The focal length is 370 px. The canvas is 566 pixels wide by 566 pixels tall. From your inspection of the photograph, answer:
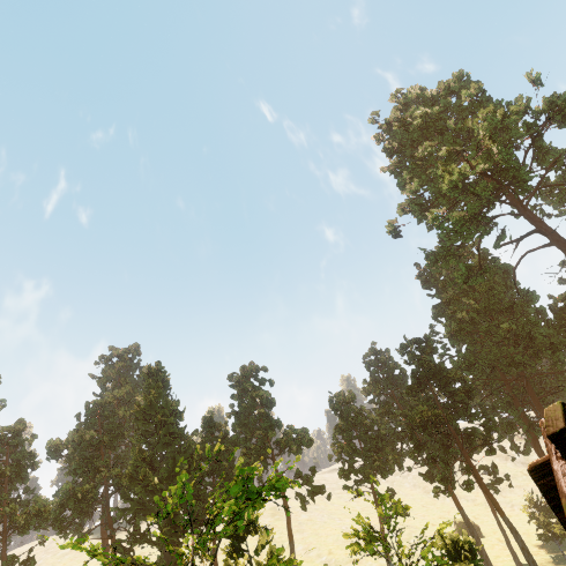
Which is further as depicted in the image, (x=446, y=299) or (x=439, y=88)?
(x=446, y=299)

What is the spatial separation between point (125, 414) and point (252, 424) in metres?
19.1

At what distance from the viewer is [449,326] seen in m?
43.5

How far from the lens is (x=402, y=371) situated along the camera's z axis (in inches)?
1998

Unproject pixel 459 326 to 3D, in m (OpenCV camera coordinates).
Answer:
(19.66, 5.03, 41.53)

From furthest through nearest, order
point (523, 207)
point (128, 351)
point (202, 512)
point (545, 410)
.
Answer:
point (128, 351)
point (202, 512)
point (523, 207)
point (545, 410)

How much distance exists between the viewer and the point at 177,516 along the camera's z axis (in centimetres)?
3608

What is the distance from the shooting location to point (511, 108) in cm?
3139

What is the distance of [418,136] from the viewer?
42.7 m

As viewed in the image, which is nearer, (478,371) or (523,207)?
(523,207)

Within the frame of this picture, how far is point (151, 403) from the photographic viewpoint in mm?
46026

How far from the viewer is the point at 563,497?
2.60m

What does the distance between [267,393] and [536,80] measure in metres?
40.3

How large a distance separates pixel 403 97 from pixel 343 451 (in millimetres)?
44270

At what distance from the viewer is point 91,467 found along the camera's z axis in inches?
1642

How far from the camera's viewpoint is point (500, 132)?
117 feet

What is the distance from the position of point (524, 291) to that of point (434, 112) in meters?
20.8

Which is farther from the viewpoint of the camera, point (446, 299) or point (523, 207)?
point (446, 299)

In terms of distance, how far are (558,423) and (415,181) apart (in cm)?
4096

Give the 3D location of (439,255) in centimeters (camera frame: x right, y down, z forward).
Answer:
(1653, -268, 3990)

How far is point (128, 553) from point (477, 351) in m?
45.8

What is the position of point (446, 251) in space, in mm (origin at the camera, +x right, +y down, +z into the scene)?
(16662, -3052, 38553)

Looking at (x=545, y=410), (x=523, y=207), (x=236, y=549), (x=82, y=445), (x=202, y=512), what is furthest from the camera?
(x=82, y=445)
